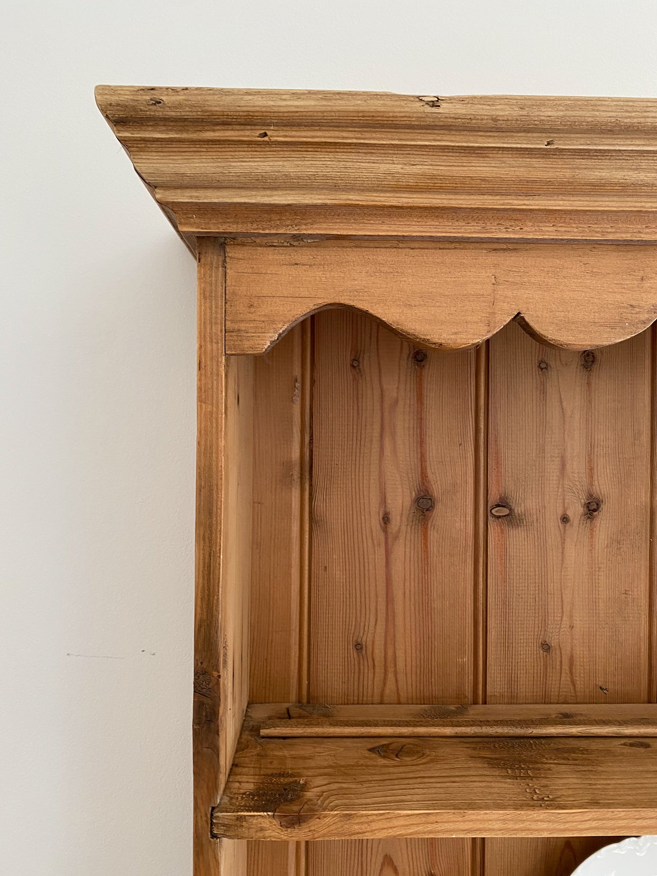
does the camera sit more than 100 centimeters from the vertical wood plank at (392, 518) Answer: No.
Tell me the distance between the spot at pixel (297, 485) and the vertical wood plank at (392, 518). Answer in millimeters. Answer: 67 millimeters.
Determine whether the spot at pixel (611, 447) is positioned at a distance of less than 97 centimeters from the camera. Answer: Yes.
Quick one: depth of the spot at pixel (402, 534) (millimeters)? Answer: 598 millimeters.
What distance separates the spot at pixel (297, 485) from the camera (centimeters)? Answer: 59.3 centimeters.
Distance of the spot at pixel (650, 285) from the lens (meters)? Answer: 0.468 meters.
